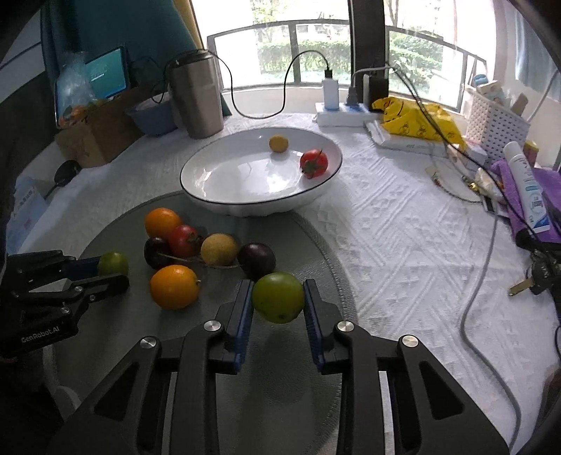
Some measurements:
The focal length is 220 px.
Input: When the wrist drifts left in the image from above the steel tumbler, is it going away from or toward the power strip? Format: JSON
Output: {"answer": "away from"}
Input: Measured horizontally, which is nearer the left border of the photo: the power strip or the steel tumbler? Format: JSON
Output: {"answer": "the steel tumbler"}
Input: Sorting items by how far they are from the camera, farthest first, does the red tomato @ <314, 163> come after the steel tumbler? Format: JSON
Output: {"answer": "yes"}
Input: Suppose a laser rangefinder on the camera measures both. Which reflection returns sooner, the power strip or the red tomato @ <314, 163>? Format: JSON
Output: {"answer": "the red tomato"}
